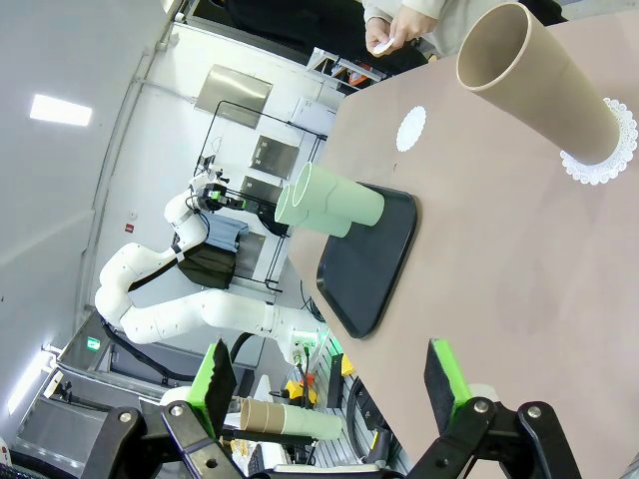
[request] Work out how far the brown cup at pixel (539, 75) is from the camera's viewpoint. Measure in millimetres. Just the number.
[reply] 201
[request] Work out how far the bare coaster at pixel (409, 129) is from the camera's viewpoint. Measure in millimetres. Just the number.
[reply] 666
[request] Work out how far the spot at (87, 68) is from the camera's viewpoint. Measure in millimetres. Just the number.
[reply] 2223
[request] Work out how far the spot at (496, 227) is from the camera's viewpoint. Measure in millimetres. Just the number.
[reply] 388
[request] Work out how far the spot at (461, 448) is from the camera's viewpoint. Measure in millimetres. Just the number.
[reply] 75
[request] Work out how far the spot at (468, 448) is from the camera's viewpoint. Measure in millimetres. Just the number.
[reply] 75
